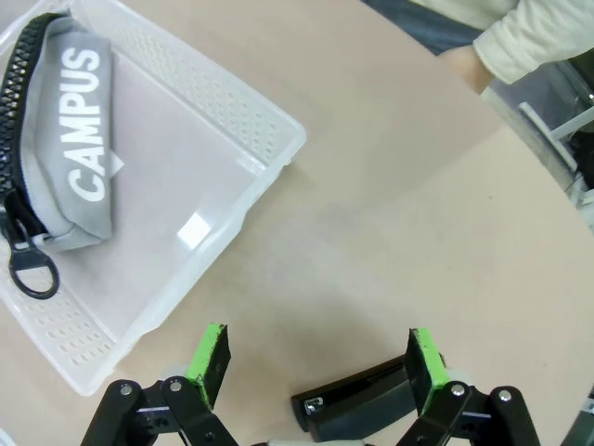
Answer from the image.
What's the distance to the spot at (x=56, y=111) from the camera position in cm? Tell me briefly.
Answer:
Depth: 21.9 centimetres.
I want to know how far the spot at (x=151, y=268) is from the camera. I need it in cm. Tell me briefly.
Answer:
Looks like 24.5 centimetres.
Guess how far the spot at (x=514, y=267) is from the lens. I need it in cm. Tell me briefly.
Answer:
Estimated at 28.1 centimetres.
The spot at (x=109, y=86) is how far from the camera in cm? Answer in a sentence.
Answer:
The spot at (x=109, y=86) sits about 25.7 centimetres away.
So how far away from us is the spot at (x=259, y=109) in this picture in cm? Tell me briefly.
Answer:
About 20.3 centimetres.
